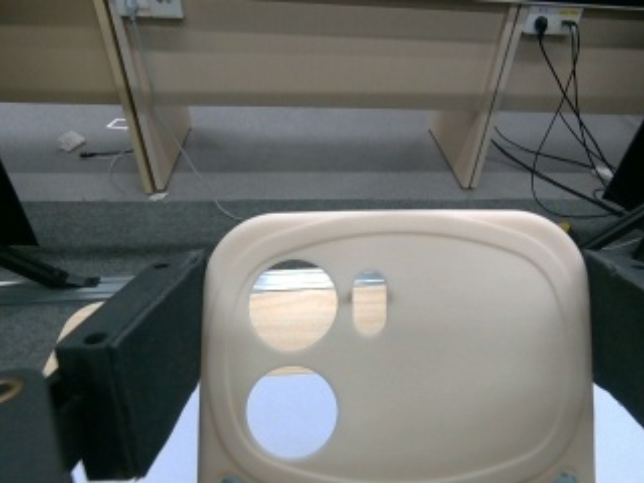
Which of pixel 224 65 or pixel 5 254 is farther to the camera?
pixel 224 65

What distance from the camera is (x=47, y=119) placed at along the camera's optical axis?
2.040 meters

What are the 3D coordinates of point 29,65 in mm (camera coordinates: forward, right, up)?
(1351, -861, 520)

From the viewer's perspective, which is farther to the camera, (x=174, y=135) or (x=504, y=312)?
(x=174, y=135)

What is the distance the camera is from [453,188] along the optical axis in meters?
1.660

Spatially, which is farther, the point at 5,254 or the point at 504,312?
the point at 5,254

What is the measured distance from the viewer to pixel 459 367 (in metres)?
0.088

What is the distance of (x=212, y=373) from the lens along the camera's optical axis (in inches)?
3.58

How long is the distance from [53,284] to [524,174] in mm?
1684

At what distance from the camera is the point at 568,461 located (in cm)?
8.6

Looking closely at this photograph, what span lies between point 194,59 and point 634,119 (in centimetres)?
206.1

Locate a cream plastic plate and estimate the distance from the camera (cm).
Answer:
[453,341], 8.8 cm

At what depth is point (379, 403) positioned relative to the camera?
0.294 ft

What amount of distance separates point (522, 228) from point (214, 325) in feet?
0.218

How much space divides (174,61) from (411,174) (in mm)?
939

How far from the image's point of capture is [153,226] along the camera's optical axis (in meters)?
1.477

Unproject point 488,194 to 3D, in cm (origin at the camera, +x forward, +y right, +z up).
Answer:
(163.3, 63.9, 18.2)

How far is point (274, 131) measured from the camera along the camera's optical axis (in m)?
2.004
